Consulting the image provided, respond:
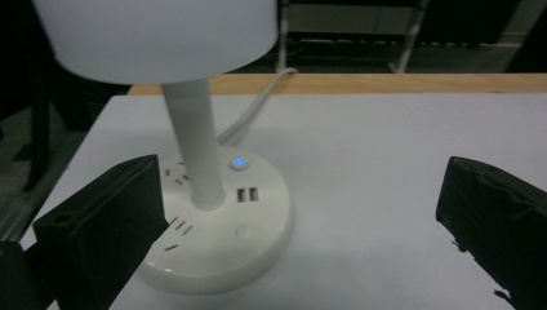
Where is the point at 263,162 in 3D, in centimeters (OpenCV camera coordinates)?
(-0.8, 0.6, 23.0)

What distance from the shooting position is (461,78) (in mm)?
435

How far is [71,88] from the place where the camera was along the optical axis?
1142mm

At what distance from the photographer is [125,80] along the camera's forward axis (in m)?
0.09

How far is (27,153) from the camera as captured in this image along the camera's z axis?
1.15m

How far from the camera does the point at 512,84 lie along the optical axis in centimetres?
41.5

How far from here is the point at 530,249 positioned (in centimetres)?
6.1

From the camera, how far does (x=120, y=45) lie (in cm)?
8.4

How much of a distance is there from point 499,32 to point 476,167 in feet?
8.88

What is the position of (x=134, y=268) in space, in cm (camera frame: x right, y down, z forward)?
(-3.7, 3.0, 7.3)

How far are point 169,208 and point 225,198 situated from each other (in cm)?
3.9

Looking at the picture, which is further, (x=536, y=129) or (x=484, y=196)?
(x=536, y=129)

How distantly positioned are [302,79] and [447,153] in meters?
0.23

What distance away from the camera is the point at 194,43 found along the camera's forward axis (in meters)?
0.09

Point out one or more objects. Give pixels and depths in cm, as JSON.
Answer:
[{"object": "blue lit button", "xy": [239, 160], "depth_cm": 22.8}, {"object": "white shade", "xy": [155, 32], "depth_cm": 8.3}]

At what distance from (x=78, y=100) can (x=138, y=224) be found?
1.38 meters

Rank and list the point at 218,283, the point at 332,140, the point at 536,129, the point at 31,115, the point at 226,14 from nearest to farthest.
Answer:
the point at 226,14 → the point at 218,283 → the point at 332,140 → the point at 536,129 → the point at 31,115

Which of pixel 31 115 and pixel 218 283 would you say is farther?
pixel 31 115
